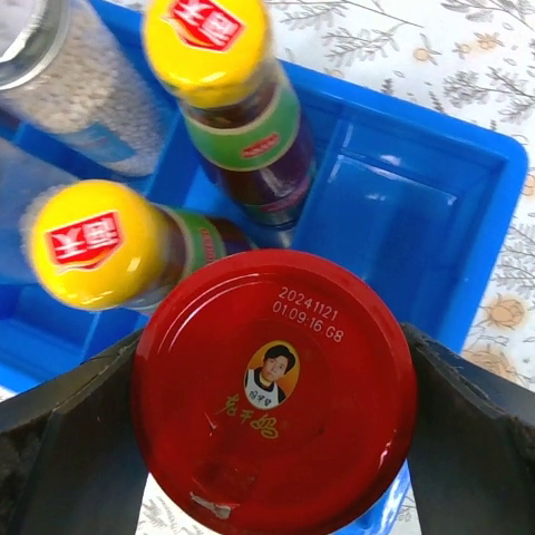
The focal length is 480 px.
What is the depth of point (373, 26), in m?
0.32
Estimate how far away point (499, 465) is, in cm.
7.4
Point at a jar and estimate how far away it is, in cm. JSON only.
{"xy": [205, 36], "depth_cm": 11.9}
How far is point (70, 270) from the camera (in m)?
0.12
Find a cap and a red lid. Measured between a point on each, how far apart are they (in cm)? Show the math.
Cap: at (97, 250), depth ≈ 11.7 cm
Red lid: at (274, 459), depth ≈ 10.8 cm
Difference across the image ≈ 6.4 cm
Depth difference = 11.7 − 10.8 = 0.9 cm
Distance = √(difference across the image² + depth difference²) = √(6.4² + 0.9²) = 6.5 cm
